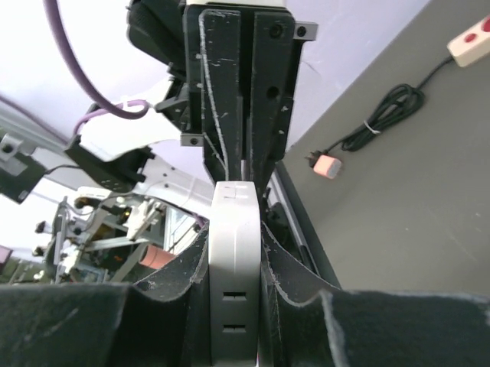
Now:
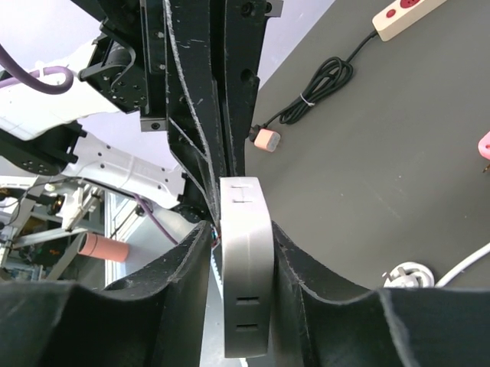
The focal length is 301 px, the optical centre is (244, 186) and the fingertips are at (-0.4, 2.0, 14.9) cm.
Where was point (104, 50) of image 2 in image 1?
[177, 85]
